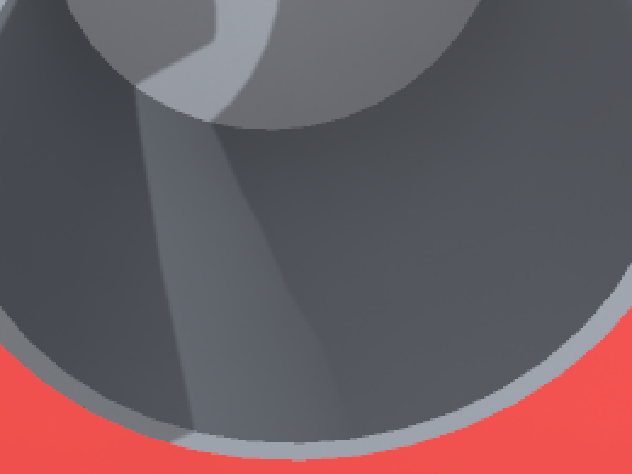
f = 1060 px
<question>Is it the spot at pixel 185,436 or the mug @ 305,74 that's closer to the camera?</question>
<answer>spot at pixel 185,436</answer>
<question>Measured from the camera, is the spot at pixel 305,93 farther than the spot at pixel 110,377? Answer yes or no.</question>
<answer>Yes</answer>
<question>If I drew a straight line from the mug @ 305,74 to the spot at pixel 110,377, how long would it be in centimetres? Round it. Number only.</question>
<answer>7</answer>
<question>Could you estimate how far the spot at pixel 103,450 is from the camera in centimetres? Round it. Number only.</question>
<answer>23</answer>
